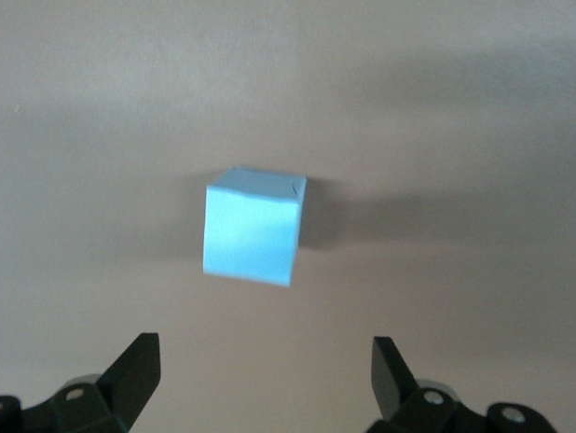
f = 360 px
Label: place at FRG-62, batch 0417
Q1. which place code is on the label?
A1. FRG-62

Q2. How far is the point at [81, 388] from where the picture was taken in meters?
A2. 0.107

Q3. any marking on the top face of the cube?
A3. Yes, there's a small dark mark near its right edge.

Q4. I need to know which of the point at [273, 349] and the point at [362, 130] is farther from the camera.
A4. point at [273, 349]

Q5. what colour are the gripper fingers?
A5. The gripper fingers are black.

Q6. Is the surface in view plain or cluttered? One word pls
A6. Plain

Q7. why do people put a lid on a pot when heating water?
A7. A lid traps heat and steam, so the water boils faster.

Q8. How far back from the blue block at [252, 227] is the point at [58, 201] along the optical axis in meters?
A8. 0.078

